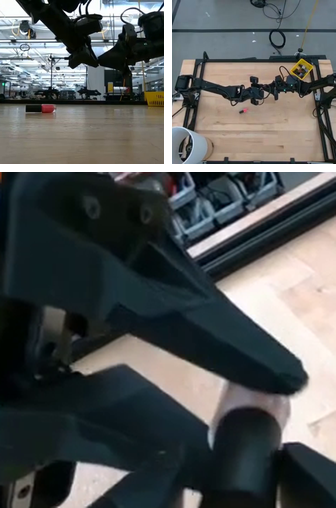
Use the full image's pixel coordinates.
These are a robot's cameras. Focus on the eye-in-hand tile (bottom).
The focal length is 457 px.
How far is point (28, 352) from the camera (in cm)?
14.2
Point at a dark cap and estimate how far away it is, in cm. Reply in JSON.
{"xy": [239, 469], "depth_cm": 9.2}
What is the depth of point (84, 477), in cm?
38.9
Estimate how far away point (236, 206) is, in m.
2.116
